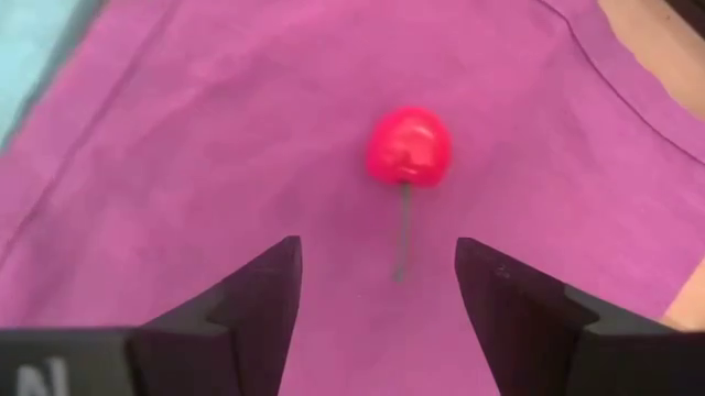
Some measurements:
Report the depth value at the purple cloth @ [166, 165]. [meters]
Looks like 0.105 m.
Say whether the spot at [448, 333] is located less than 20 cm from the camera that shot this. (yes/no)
yes
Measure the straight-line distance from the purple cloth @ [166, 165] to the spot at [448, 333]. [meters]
I get 0.110 m.
